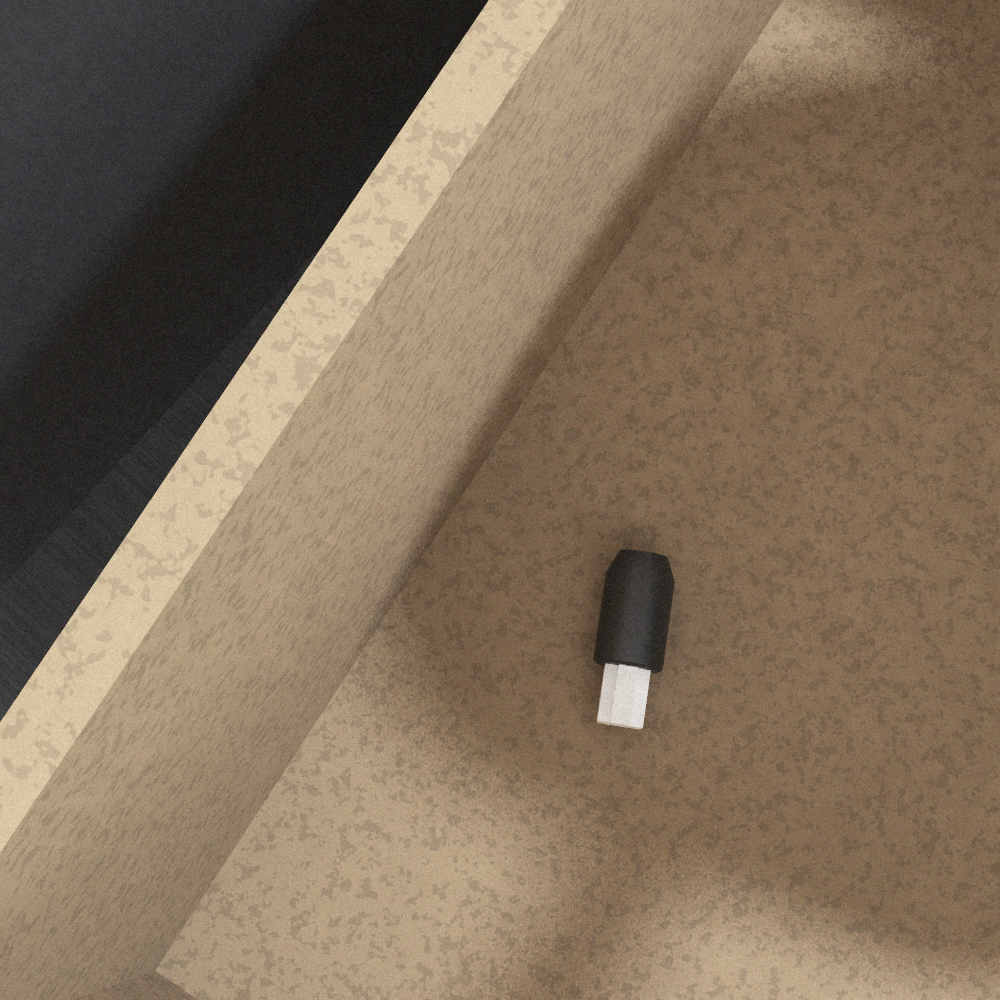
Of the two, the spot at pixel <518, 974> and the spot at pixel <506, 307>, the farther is the spot at pixel <518, 974>.
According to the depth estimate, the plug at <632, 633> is 46.6 centimeters from the camera.
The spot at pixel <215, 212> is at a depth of 42.4 centimeters.
